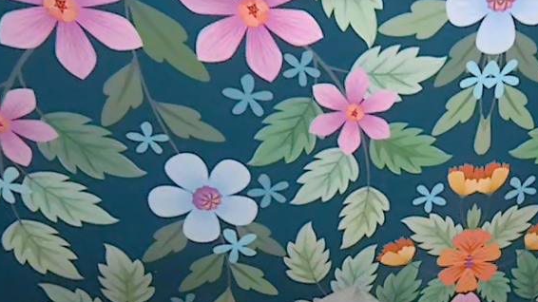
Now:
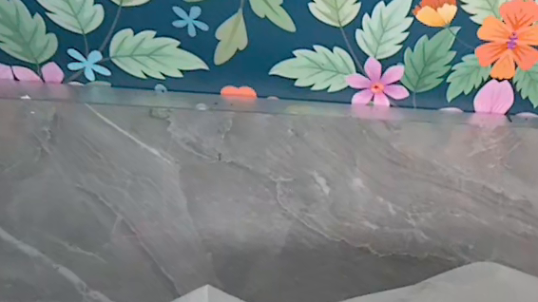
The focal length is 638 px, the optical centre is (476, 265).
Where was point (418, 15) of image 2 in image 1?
[382, 260]
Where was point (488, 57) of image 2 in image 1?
[450, 278]
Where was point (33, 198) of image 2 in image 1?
out of view
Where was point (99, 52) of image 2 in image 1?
out of view
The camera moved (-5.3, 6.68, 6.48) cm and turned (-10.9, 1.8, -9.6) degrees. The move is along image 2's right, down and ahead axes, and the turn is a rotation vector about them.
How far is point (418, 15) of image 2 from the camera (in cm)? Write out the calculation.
In image 1: (382, 260)
Lens distortion: small, but non-square pixels can throw off triangulation
Depth ≈ 57.8 cm
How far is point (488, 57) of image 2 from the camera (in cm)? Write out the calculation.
In image 1: (450, 278)
Lens distortion: small, but non-square pixels can throw off triangulation
Depth ≈ 62.8 cm
